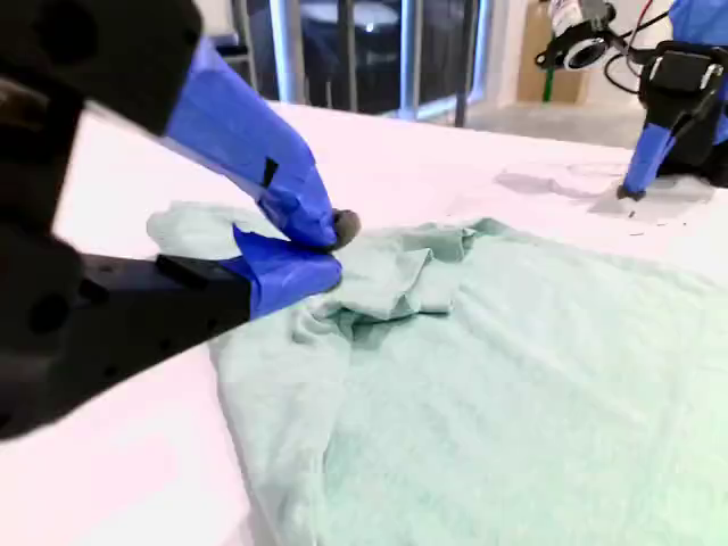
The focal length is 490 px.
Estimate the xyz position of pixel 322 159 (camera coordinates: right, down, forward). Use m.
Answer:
(-0.065, -0.111, 0.478)

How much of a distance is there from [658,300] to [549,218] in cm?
11.4

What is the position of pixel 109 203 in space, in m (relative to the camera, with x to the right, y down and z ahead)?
(-0.209, -0.049, 0.373)

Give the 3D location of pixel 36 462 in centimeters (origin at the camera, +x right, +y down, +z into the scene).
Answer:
(-11.8, 7.4, 16.9)

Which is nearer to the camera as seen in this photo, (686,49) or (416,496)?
(416,496)

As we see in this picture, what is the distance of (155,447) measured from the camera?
17.5 centimetres

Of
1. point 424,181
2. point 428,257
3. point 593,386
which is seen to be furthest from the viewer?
point 424,181

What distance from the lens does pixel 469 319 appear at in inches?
9.55

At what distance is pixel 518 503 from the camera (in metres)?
0.155

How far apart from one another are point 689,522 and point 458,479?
6.8 cm

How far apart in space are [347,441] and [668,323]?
0.554 ft

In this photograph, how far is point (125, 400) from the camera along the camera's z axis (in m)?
0.194

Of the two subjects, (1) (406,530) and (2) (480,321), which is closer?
(1) (406,530)

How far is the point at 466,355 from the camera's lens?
0.218 metres

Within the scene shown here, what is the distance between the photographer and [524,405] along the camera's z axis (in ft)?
0.630

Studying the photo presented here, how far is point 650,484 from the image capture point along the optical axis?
163 mm

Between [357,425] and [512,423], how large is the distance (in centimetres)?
5.7

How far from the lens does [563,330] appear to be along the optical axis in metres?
0.236

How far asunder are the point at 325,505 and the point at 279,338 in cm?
9.0

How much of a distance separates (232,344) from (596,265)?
21.0 centimetres

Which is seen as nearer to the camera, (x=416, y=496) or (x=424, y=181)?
(x=416, y=496)

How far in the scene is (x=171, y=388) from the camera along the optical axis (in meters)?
0.201

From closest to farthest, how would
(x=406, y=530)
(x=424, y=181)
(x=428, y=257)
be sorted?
(x=406, y=530)
(x=428, y=257)
(x=424, y=181)
